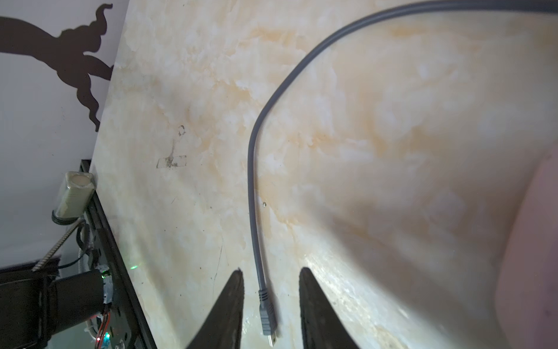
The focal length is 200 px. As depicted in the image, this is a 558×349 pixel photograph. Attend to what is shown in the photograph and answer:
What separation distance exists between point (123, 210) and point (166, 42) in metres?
0.25

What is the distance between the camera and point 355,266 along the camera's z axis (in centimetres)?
12.1

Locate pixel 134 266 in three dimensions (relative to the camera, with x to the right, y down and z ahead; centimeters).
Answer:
(-20.9, 12.3, 28.2)

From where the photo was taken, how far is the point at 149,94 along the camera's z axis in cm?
27.8

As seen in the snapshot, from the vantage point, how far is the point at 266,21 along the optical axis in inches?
6.45

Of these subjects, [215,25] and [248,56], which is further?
[215,25]

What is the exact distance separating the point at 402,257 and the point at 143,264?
0.30 meters

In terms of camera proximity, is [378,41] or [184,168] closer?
[378,41]

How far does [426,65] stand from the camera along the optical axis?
0.10 metres

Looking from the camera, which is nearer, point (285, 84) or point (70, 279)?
point (285, 84)

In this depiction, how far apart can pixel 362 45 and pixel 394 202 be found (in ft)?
0.29

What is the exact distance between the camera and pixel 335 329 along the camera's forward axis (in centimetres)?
6.2

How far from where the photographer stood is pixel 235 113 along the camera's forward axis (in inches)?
7.10

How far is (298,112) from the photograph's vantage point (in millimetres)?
145

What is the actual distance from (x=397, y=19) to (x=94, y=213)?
0.54 meters

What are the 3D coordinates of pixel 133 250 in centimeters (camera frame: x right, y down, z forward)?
(-21.4, 10.4, 28.6)

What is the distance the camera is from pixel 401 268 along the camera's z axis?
4.27 inches

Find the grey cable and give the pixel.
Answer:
[251, 169]
